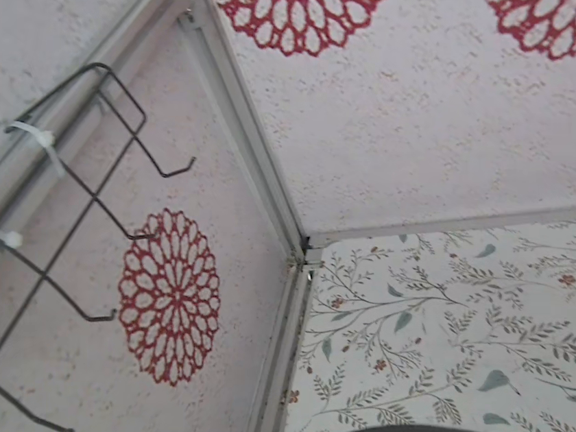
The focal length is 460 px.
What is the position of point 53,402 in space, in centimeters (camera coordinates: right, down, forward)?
(-17.3, 12.9, 32.1)

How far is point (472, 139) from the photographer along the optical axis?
587mm

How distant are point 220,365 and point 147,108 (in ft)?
0.883

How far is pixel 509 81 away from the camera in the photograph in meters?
0.533

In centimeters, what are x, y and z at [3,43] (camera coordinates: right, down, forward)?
(-19.2, -10.7, 32.4)

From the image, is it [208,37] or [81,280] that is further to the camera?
[208,37]

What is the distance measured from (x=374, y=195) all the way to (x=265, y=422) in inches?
13.10

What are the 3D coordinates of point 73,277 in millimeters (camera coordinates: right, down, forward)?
(-166, 46, 350)

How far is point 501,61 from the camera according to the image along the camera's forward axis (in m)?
0.521

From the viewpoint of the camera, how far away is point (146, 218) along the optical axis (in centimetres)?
43.4

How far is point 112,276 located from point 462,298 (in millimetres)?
387

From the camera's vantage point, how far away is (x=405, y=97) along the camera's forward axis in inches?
22.44

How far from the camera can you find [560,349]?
457 millimetres

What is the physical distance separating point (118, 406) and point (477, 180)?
0.502 meters

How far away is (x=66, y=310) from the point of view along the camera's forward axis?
34.0cm

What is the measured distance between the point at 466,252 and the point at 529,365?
16.0 cm

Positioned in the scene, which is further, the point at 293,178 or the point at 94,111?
the point at 293,178

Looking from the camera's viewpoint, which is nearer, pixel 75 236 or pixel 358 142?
pixel 75 236

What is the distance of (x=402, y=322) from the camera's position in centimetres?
54.2

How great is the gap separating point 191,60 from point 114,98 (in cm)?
16.3

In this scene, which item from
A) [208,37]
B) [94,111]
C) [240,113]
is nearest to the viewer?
[94,111]

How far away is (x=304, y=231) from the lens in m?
0.737

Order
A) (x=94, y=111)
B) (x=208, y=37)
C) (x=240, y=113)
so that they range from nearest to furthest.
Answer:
(x=94, y=111), (x=208, y=37), (x=240, y=113)
